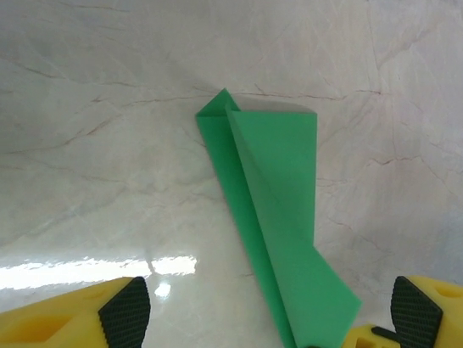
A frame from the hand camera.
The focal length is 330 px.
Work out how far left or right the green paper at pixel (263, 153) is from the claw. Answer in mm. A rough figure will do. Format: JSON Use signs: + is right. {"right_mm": -2}
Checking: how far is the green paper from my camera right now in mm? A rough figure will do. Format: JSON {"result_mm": 171}
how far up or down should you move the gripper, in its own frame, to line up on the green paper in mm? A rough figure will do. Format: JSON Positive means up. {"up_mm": 4}
